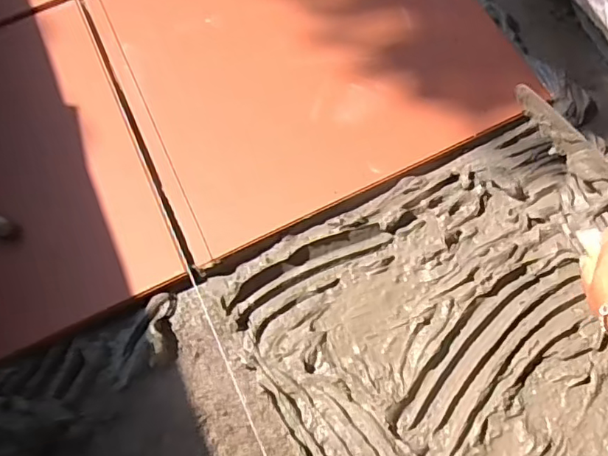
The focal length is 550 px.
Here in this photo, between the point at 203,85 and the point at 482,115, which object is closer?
the point at 482,115

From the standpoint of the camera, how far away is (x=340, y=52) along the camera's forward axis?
0.793 meters

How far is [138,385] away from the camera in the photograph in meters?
0.642

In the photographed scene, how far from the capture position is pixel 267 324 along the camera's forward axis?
64.3 cm

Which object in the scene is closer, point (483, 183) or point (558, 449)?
point (558, 449)

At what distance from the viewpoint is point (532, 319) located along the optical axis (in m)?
0.584

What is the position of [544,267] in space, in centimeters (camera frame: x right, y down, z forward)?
(28.0, 4.5, 60.7)

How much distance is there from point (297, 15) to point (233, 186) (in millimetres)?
281

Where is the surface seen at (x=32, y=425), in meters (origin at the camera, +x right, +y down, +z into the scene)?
(-0.279, 0.211, 0.626)

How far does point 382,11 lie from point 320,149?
24.4cm

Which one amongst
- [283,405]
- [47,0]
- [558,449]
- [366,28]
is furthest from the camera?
[47,0]

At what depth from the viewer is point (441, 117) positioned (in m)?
0.713

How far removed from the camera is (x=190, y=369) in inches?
25.25

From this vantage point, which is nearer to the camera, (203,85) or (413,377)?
(413,377)

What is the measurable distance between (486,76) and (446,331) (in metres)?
0.352

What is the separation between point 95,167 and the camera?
0.768 m

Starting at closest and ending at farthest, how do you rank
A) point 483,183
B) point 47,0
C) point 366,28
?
point 483,183
point 366,28
point 47,0

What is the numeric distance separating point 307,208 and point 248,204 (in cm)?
7.4

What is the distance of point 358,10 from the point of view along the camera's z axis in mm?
827

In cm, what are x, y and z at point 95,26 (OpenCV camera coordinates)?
(-28.2, -27.9, 88.6)

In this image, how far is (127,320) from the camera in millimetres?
688

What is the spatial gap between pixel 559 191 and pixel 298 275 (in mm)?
335

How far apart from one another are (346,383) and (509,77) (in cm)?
44.9
